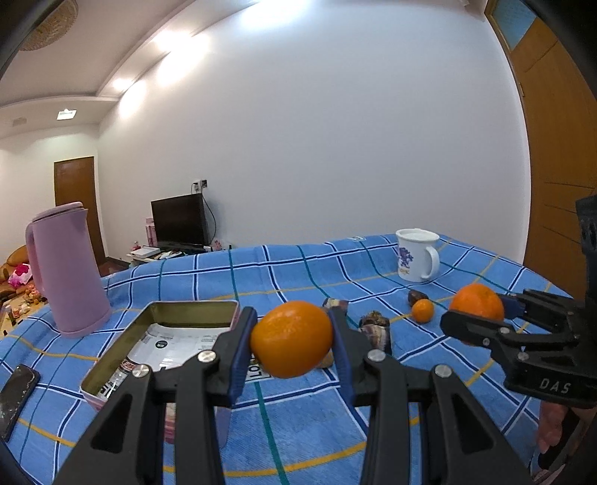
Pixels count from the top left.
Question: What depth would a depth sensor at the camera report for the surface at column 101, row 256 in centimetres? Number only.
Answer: 310.6

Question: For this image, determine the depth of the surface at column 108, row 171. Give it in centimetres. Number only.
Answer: 256.7

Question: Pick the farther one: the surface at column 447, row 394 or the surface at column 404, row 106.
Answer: surface at column 404, row 106

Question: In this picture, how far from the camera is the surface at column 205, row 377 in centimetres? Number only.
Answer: 6.7

